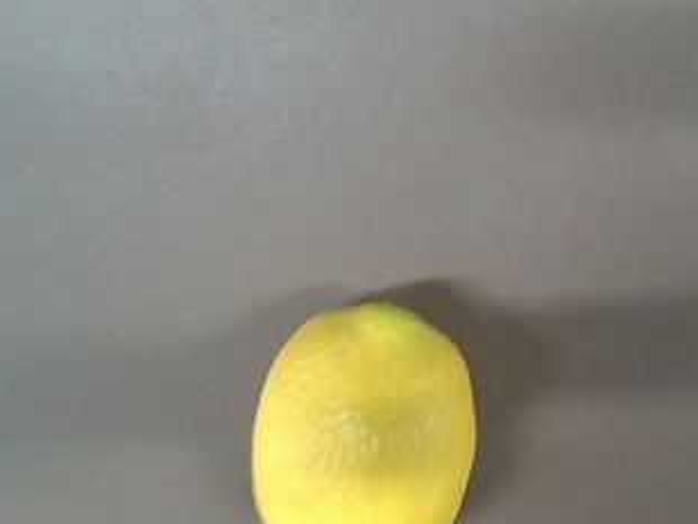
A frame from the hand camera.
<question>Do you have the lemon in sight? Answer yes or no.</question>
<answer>yes</answer>
